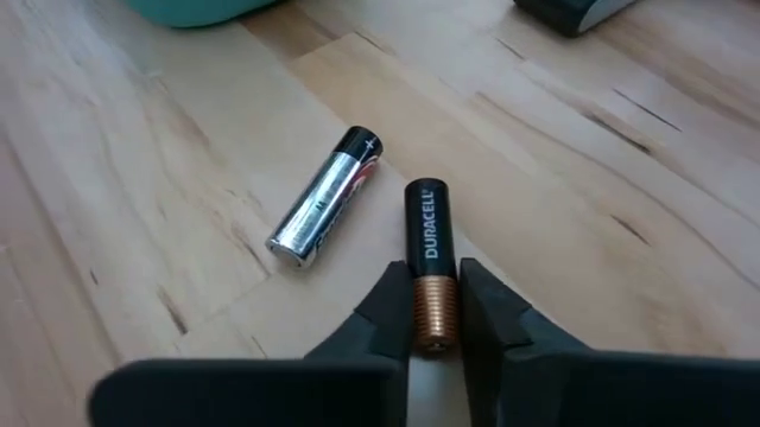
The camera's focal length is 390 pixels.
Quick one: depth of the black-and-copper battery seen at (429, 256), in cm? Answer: 10.0 centimeters.
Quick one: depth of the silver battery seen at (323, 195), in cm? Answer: 11.4 centimeters.
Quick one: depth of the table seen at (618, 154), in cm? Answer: 14.8 centimeters.
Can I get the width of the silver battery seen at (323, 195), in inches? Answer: 0.5 inches.
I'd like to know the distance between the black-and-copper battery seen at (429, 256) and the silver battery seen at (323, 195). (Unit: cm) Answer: 3.7 centimeters.
